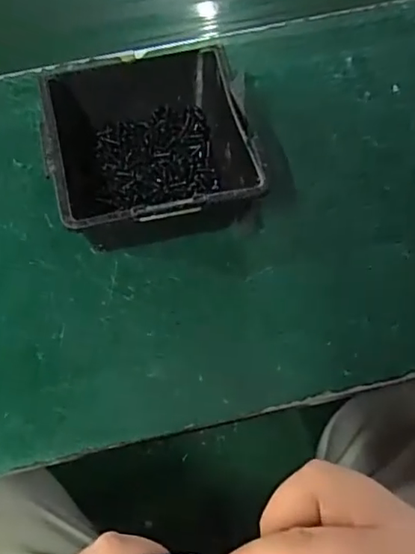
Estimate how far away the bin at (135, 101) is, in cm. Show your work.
Edge pixels: (45, 165), (247, 125)
Real size ≈ 13.2 cm
Size in pixels = √((247 - 45)² + (165 - 125)²) = 206 px
Focal length ≈ 570 px
Distance from the camera = focal length × real size / size in pixels = 570 × 13.2 / 206 = 36.5 cm
